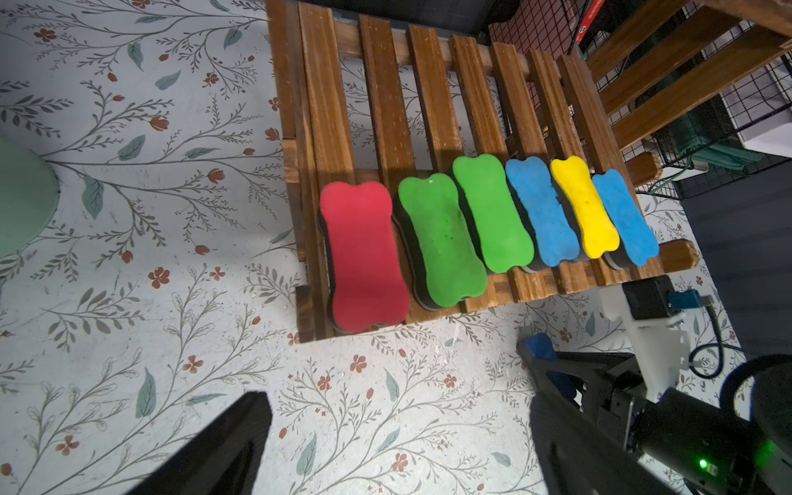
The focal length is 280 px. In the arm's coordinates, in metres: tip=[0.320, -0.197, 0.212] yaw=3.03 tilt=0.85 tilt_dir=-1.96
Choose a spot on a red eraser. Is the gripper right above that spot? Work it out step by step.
Red eraser: pixel (369, 298)
Spot straight below the gripper: (336, 369)
Error right in the picture ~ -0.004 m
Error up in the picture ~ 0.039 m
Picture right, in the arm's axes = (cos(yaw), sin(yaw)) = (cos(3.03), sin(3.03)) = (-0.994, 0.111)
Picture up, in the arm's axes = (-sin(yaw), cos(yaw)) = (-0.111, -0.994)
Move = error right * picture right + error up * picture up = -0.004 * (-0.994, 0.111) + 0.039 * (-0.111, -0.994) = (0.000, -0.039) m
Goal = tip + move = (0.320, -0.197) + (0.000, -0.039) = (0.320, -0.236) m
Distance to move = sqrt(0.000**2 + (-0.039)**2) = 0.039 m
Lined up (within 0.02 m)? 0.039 >= 0.02, so no
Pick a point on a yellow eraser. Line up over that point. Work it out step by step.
Yellow eraser: pixel (570, 170)
Spot straight below the gripper: (336, 369)
Error right in the picture ~ 0.137 m
Error up in the picture ~ 0.128 m
Picture right, in the arm's axes = (cos(yaw), sin(yaw)) = (cos(3.03), sin(3.03)) = (-0.994, 0.111)
Picture up, in the arm's axes = (-sin(yaw), cos(yaw)) = (-0.111, -0.994)
Move = error right * picture right + error up * picture up = 0.137 * (-0.994, 0.111) + 0.128 * (-0.111, -0.994) = (-0.150, -0.112) m
Goal = tip + move = (0.320, -0.197) + (-0.150, -0.112) = (0.170, -0.309) m
Distance to move = sqrt((-0.150)**2 + (-0.112)**2) = 0.187 m
Lined up before the move (within 0.02 m)? 0.187 >= 0.02, so no
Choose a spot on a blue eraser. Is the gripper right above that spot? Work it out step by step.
Blue eraser: pixel (526, 172)
Spot straight below the gripper: (336, 369)
Error right in the picture ~ 0.099 m
Error up in the picture ~ 0.120 m
Picture right, in the arm's axes = (cos(yaw), sin(yaw)) = (cos(3.03), sin(3.03)) = (-0.994, 0.111)
Picture up, in the arm's axes = (-sin(yaw), cos(yaw)) = (-0.111, -0.994)
Move = error right * picture right + error up * picture up = 0.099 * (-0.994, 0.111) + 0.120 * (-0.111, -0.994) = (-0.112, -0.108) m
Goal = tip + move = (0.320, -0.197) + (-0.112, -0.108) = (0.208, -0.305) m
Distance to move = sqrt((-0.112)**2 + (-0.108)**2) = 0.156 m
Lined up (within 0.02 m)? 0.156 >= 0.02, so no
